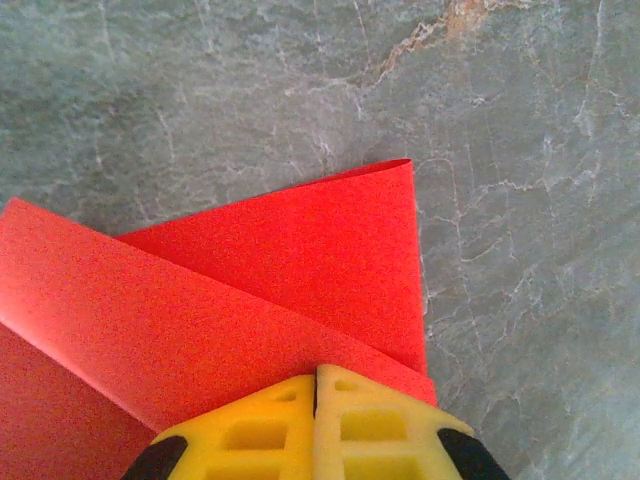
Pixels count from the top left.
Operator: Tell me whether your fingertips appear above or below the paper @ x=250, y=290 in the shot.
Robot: Below
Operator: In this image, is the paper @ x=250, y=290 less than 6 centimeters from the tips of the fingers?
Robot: Yes
